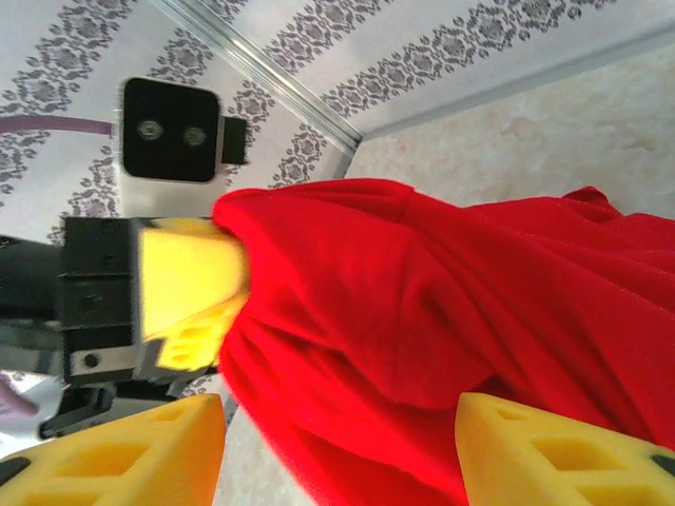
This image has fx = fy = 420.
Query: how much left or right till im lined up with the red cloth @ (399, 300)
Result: My estimate is 0.016 metres right.
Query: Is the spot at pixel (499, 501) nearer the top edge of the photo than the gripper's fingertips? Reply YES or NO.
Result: NO.
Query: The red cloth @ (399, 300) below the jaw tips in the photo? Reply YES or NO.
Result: NO.
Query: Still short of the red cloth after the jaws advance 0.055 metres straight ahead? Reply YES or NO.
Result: NO
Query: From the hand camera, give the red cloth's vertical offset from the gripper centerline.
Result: Should be 0.012 metres up.
